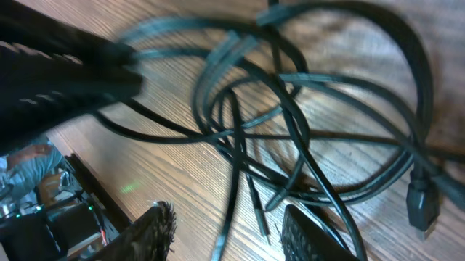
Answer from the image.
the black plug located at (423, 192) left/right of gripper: Right
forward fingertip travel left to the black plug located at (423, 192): 3 centimetres
